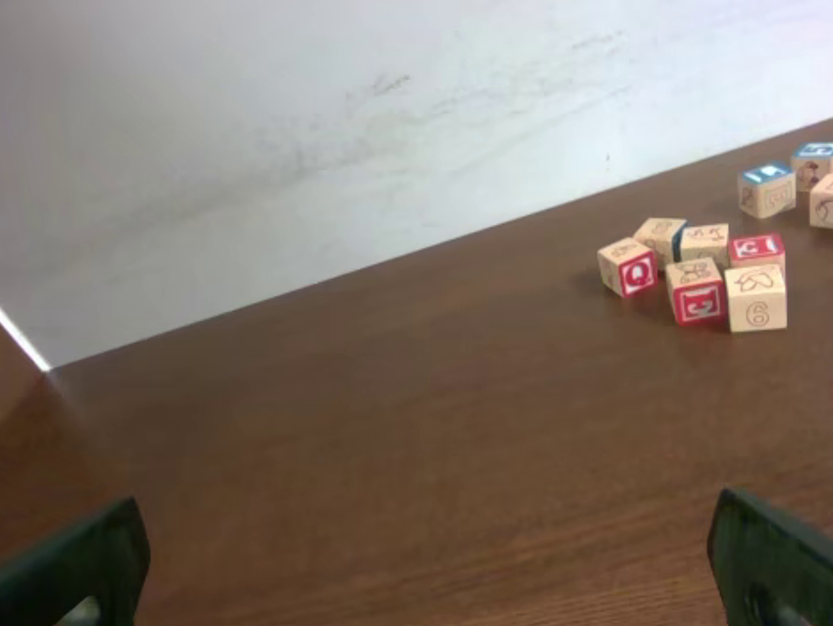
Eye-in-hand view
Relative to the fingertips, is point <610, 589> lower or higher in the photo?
Lower.
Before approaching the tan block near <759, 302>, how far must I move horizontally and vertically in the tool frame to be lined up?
19.5 centimetres to the right, 6.8 centimetres down.
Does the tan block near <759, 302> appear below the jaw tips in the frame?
No.
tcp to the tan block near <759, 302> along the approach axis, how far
24.1 centimetres.
